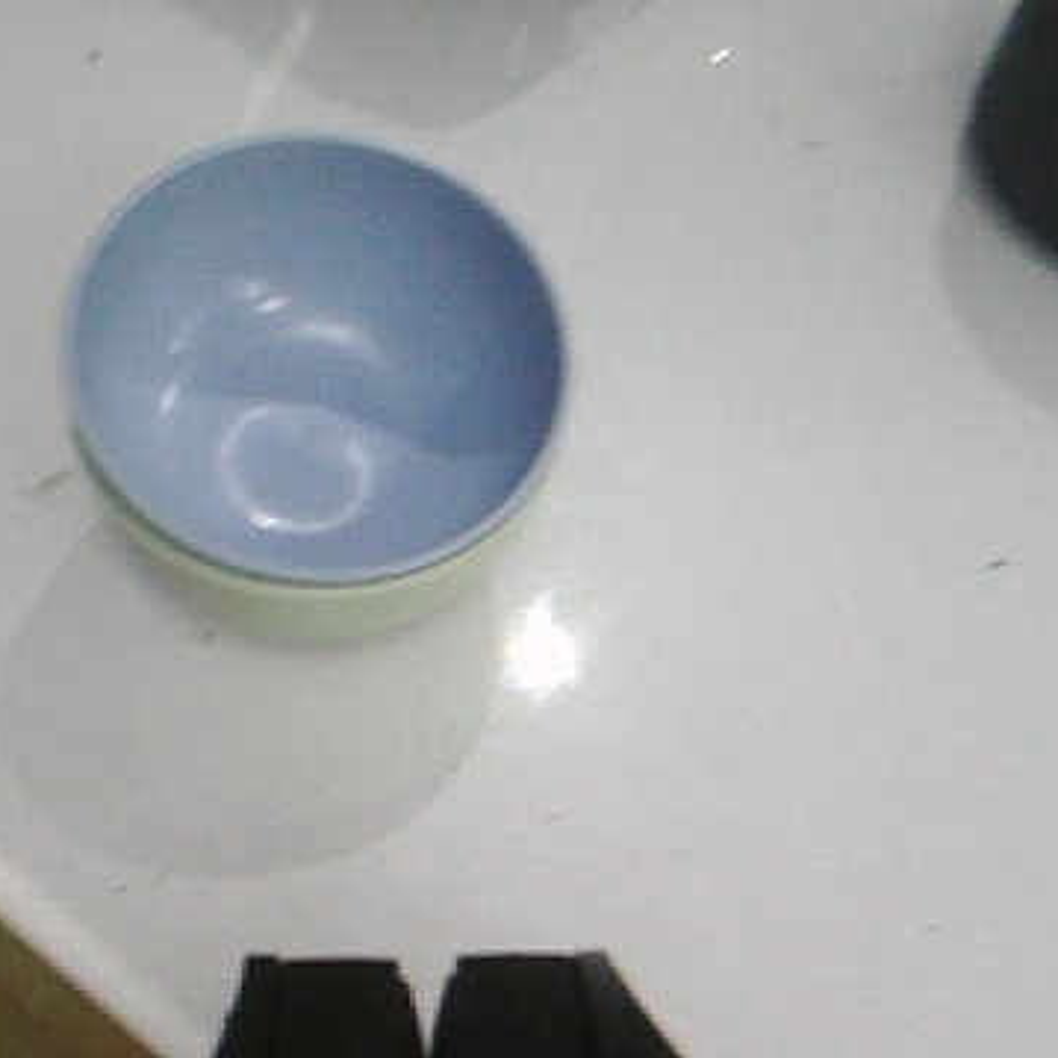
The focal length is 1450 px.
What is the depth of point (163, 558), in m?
0.368
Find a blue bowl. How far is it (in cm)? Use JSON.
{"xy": [313, 337], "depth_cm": 43.8}
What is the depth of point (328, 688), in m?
0.414
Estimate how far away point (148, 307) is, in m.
0.407
